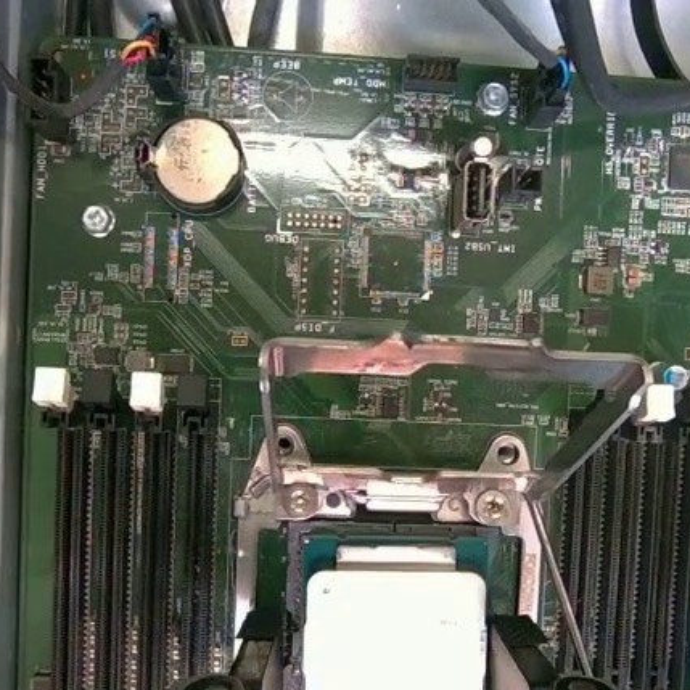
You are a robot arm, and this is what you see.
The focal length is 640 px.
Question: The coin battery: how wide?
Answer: 2.2 centimetres

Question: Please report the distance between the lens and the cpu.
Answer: 14.7 centimetres

